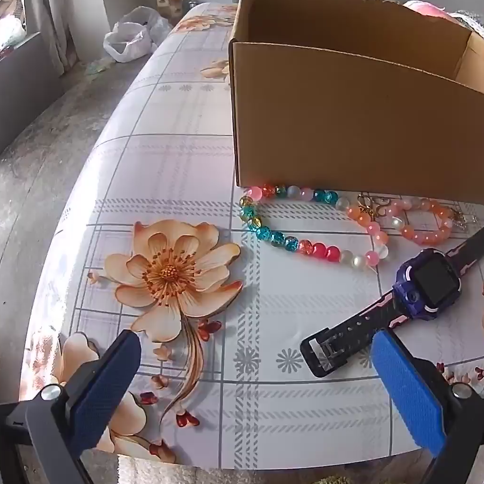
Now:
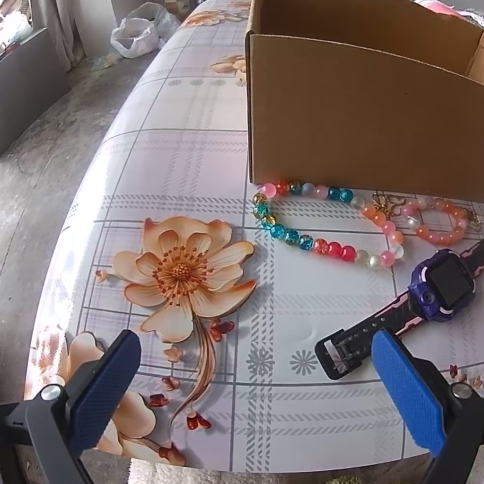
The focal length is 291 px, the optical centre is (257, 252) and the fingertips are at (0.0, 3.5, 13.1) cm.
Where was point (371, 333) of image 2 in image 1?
[359, 332]
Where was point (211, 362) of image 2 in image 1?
[199, 360]
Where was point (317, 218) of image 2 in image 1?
[302, 220]
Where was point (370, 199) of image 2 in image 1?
[355, 201]
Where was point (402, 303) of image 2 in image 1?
[387, 302]
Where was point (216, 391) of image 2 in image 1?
[204, 390]
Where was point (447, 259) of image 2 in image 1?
[432, 258]
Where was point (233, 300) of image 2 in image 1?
[220, 301]
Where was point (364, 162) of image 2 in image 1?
[348, 165]
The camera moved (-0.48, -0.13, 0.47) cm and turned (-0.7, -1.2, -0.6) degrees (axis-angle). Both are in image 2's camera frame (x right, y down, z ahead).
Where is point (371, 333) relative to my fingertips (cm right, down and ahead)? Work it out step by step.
In image 1: (359, 332)
Lens distortion: too large to triangulate
Depth ≈ 15.3 cm
Right of the camera ≈ 6.5 cm
Down from the camera ≈ 4.6 cm
From the fingertips = (right, down, depth) − fingertips = (6.5, 4.6, 15.3) − (0.0, 3.5, 13.1) = (6.5, 1.1, 2.2) cm
Between the fingers? no
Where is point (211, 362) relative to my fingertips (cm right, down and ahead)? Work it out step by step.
In image 1: (199, 360)
Lens distortion: small
Corrected for the turn = (199, 360) rotated by (0.7, 1.2, 0.6) degrees = (204, 355)
Shift in x = 204 − 211 = -7 px, too small to triangulate
Depth ≈ 15.0 cm
Right of the camera ≈ -2.5 cm
Down from the camera ≈ 6.0 cm
From the fingertips = (right, down, depth) − fingertips = (-2.5, 6.0, 15.0) − (0.0, 3.5, 13.1) = (-2.5, 2.5, 1.9) cm
Between the fingers? no
